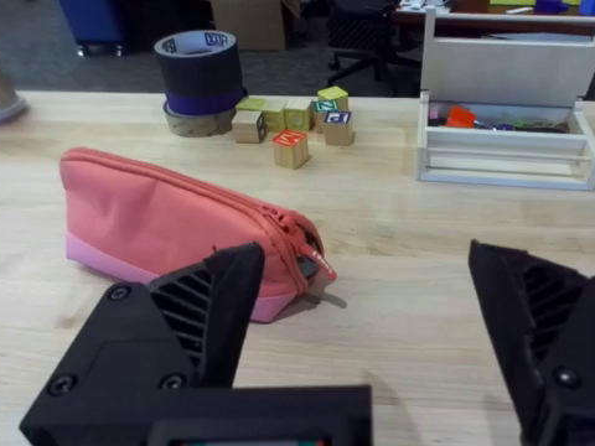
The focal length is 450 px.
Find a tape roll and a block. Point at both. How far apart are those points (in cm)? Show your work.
Tape roll: pixel (213, 67), depth: about 52.1 cm
Block: pixel (290, 141), depth: about 49.3 cm
Difference across the image: about 13.0 cm
Depth difference = 52.1 - 49.3 = 2.8 cm
Straight-line distance = sqrt(difference across the image^2 + depth difference^2) = sqrt(13.0^2 + 2.8^2) = 13.3 cm
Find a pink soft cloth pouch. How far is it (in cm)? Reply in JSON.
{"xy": [153, 217], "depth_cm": 33.6}
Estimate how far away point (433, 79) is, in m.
0.52
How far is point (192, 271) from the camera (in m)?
0.15
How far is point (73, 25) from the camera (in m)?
3.05
